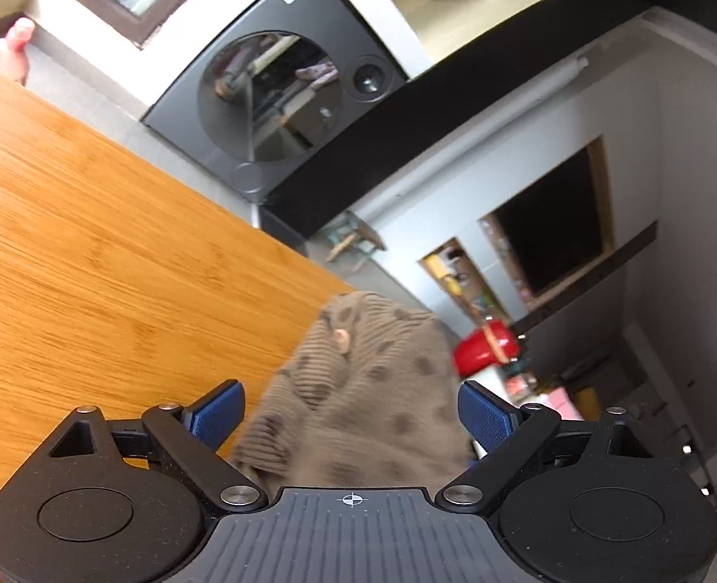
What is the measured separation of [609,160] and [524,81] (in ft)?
5.174

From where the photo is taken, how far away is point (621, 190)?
2.656 metres

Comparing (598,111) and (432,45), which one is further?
(598,111)

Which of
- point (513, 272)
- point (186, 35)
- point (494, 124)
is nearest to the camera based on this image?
point (186, 35)

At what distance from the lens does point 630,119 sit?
215.1cm

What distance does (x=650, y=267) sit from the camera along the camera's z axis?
360.5 cm

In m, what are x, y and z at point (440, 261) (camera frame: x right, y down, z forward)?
(0.635, -0.230, 2.874)

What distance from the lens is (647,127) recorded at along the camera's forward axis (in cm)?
220.9

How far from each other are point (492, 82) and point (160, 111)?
138.0 centimetres

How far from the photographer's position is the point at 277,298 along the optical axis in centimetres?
26.9

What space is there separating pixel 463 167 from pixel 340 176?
101.1cm

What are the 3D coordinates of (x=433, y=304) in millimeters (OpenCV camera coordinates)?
(631, 109, 3137)

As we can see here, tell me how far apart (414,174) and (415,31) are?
842mm

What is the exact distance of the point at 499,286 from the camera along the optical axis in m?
3.223

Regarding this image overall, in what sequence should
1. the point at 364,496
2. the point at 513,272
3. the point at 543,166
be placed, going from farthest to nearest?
the point at 513,272 > the point at 543,166 > the point at 364,496

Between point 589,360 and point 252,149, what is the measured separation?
5.662 m

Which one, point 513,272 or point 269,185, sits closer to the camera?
point 269,185

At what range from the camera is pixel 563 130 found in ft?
7.128

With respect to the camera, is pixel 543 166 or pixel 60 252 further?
pixel 543 166

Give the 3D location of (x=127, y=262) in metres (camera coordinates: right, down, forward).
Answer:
(-0.117, -0.015, 0.167)

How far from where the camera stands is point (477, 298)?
129.22 inches

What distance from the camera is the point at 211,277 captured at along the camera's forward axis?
0.719 feet

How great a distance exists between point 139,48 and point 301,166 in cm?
85.1
